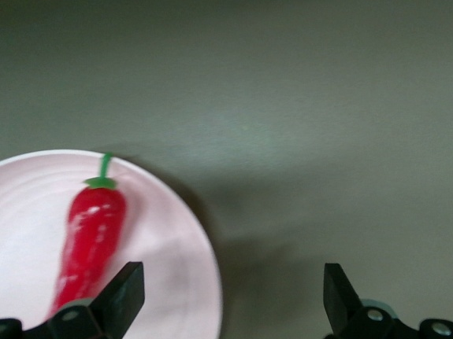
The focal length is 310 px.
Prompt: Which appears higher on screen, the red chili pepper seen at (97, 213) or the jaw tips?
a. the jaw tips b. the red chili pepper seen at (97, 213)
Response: b

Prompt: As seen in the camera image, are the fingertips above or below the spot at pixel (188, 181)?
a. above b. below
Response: b

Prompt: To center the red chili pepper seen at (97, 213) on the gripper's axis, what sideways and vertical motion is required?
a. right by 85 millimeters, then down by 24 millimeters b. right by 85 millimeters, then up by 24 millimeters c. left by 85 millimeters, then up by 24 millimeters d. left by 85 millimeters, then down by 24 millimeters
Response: c

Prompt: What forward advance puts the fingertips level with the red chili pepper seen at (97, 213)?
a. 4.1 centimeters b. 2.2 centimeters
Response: b

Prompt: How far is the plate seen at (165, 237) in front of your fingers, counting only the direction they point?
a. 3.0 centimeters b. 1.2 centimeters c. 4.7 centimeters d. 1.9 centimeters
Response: c

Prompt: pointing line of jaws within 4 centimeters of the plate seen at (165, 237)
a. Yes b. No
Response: b

